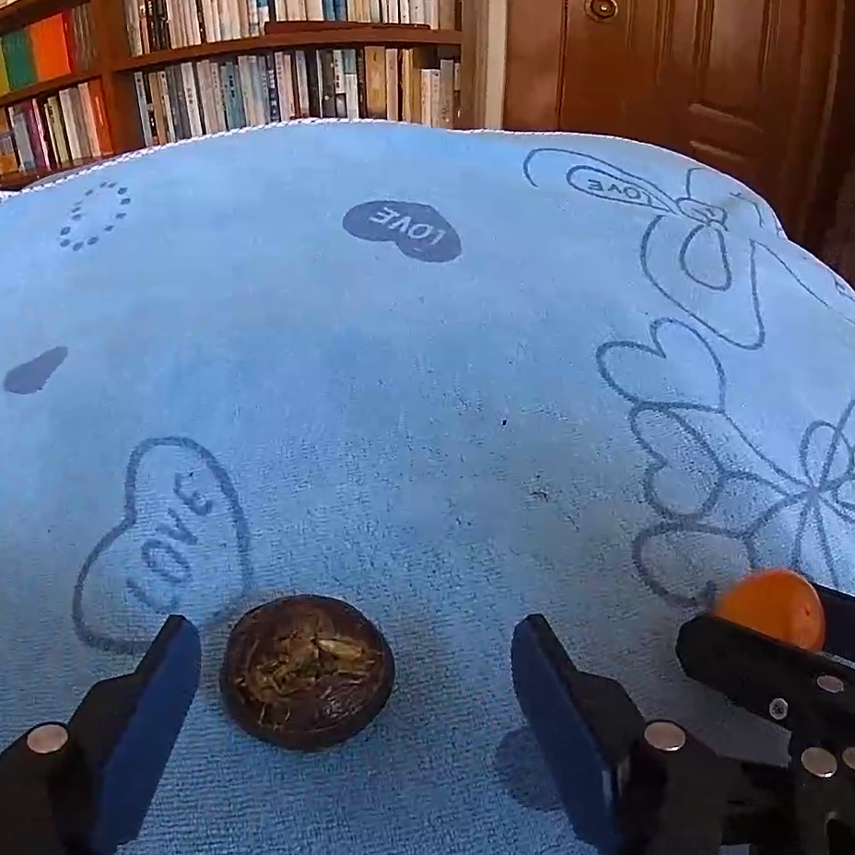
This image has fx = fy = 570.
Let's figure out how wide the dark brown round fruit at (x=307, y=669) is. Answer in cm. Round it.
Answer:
Looks like 4 centimeters.
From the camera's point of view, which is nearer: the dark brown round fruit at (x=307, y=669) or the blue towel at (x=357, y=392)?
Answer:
The dark brown round fruit is closest.
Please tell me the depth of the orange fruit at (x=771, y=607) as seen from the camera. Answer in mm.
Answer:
Its depth is about 121 millimeters.
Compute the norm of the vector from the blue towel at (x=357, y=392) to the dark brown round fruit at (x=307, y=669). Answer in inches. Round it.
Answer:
About 5 inches apart.
